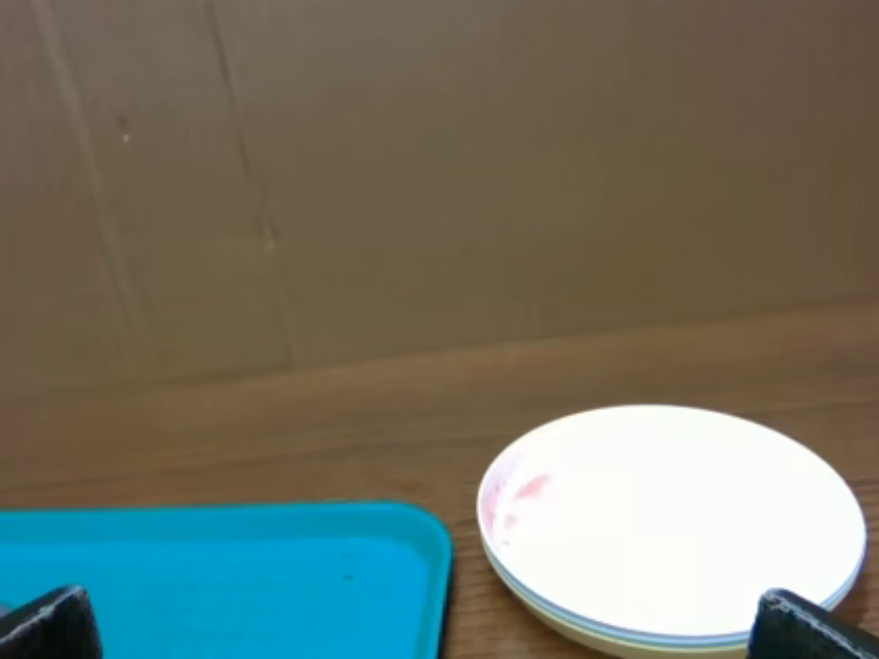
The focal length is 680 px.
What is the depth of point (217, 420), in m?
0.57
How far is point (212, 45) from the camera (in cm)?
53.1
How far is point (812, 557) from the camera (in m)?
0.32
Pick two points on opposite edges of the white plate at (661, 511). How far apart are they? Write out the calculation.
True size ~ 17.7 cm
Edges: (481, 524), (863, 524)
Size in the image = 863 - 481 = 382 px
